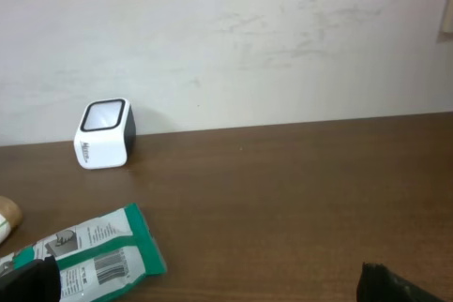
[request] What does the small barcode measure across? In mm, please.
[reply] 30 millimeters.
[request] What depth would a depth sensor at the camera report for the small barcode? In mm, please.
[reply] 311 millimeters.
